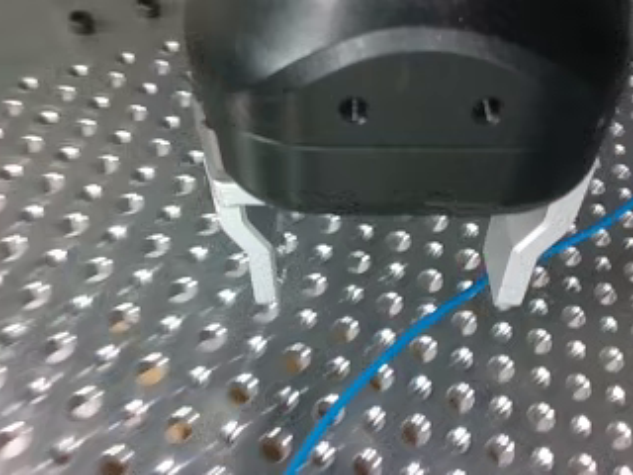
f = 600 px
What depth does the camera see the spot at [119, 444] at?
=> 17 cm
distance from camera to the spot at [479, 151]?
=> 8 cm
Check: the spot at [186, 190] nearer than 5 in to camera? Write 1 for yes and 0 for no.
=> 0
